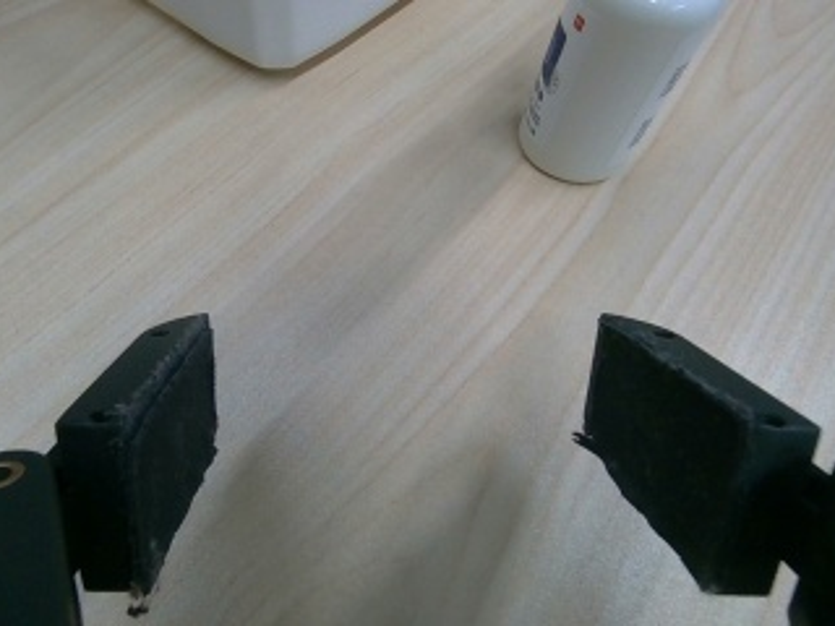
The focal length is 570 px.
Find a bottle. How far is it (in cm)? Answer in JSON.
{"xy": [627, 43], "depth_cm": 11.9}
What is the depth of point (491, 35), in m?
0.184
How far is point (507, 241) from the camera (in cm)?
14.6
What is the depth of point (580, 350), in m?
0.133
